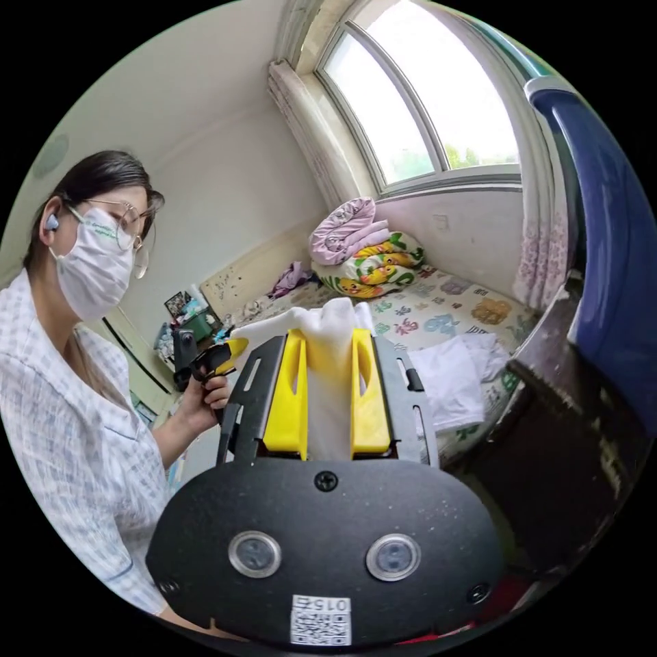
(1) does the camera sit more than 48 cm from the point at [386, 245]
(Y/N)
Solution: Y.
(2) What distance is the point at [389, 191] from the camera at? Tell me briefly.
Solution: From where the picture was taken, the point at [389, 191] is about 128.3 cm away.
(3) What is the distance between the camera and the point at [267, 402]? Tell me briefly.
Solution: The distance from the camera to the point at [267, 402] is 7.2 cm.
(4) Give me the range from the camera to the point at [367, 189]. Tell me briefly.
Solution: The camera is separated from the point at [367, 189] by 132.7 cm.
